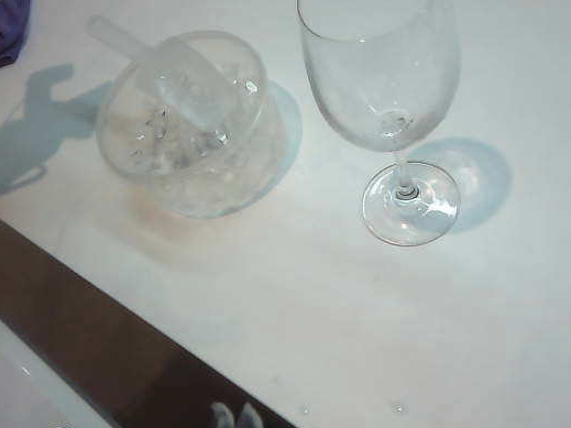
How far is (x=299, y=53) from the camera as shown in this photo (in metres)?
0.502

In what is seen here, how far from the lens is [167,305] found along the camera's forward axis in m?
0.415

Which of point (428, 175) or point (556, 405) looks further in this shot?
point (428, 175)

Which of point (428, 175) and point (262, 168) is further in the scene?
point (262, 168)

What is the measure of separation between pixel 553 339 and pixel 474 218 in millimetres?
97

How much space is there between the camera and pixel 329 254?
39.0cm

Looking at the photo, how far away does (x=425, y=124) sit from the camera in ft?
0.867

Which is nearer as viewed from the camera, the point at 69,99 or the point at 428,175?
the point at 428,175

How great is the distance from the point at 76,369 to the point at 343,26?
0.342 metres

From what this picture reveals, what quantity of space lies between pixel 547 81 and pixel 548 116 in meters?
0.033

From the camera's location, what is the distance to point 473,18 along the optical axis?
0.453 meters

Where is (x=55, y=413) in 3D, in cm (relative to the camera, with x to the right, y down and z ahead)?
(-18.6, 16.1, 40.1)

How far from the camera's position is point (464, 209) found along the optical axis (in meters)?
0.373

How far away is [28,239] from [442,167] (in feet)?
1.316

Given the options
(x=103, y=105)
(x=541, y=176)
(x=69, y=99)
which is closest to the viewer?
(x=541, y=176)

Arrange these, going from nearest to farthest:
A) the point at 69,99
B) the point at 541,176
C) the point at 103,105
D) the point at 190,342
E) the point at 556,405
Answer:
the point at 556,405
the point at 541,176
the point at 190,342
the point at 103,105
the point at 69,99

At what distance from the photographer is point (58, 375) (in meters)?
0.419

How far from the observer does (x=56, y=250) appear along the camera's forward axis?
0.483m

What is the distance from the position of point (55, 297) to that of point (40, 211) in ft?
0.348

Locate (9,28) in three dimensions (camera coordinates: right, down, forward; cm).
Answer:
(-35.8, -24.1, 65.6)

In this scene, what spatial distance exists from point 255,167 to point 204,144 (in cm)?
6.2

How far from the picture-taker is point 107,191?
1.633 ft

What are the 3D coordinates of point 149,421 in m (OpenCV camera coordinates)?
(-0.103, 0.156, 0.374)
